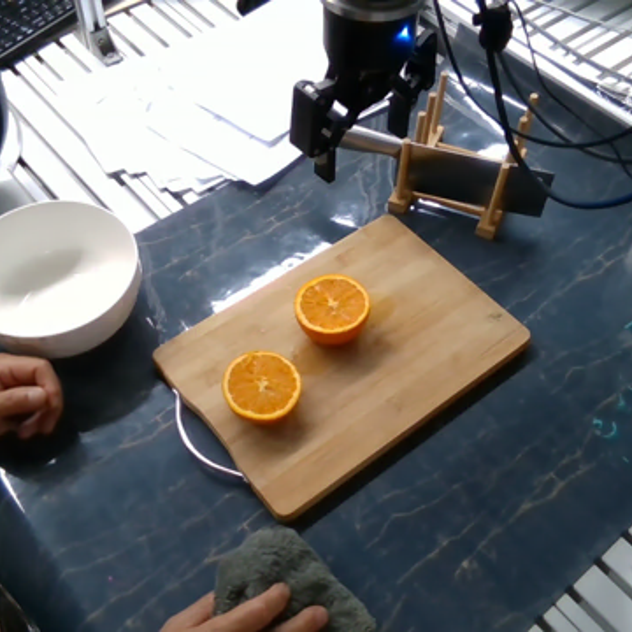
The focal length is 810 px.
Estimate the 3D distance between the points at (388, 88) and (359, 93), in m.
0.043
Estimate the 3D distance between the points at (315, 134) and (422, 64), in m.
0.127
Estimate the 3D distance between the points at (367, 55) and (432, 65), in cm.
11.2
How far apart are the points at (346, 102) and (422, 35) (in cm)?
9.2
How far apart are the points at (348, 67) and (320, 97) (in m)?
0.034
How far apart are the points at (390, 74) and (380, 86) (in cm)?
1.7
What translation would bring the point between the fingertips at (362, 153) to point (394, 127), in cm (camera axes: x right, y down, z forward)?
3.0, -2.8, 1.5
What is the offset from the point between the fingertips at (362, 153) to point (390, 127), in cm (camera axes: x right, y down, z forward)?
2.7, -2.9, 1.9
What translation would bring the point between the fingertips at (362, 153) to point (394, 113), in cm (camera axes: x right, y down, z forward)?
2.9, -3.8, 0.4
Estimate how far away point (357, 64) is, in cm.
63.6
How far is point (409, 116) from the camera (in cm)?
74.7
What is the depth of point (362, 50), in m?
0.625
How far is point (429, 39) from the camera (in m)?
0.693
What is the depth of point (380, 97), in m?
0.698
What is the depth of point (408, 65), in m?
0.732
